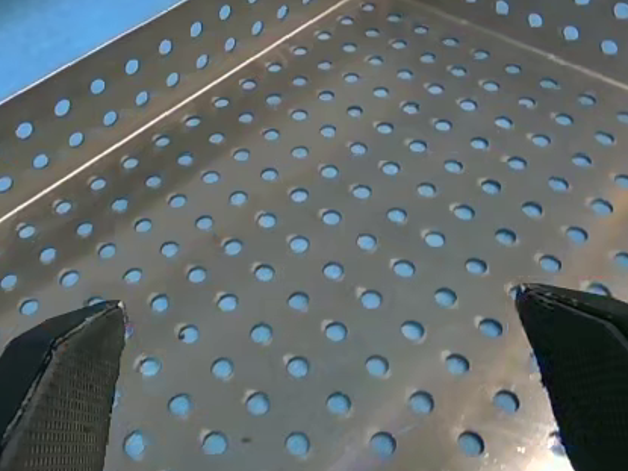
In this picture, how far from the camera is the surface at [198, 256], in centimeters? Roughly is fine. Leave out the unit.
21
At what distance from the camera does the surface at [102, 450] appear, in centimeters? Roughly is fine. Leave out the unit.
9
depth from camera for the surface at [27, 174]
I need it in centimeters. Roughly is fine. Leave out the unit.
22
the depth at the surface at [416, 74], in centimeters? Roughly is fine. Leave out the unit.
27
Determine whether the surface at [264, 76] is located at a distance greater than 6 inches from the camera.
Yes
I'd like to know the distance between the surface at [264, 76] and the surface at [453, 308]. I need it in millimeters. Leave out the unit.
139
